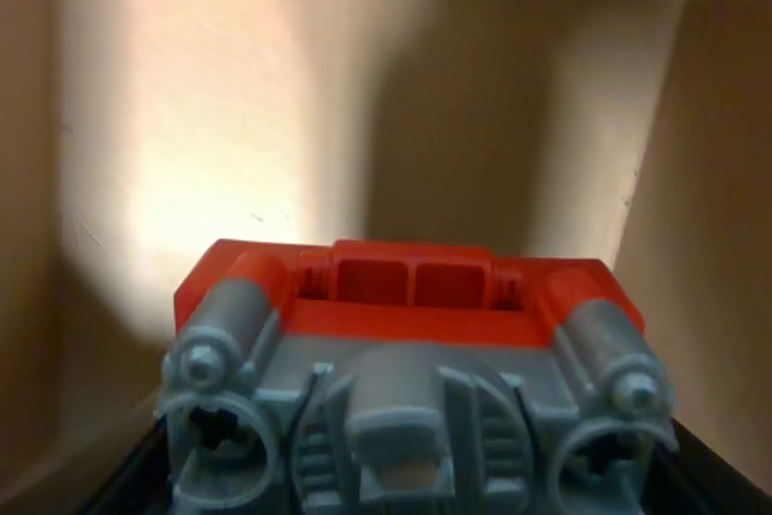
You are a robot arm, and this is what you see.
fingertips—the toy distance in mm? Digits only. -> 36
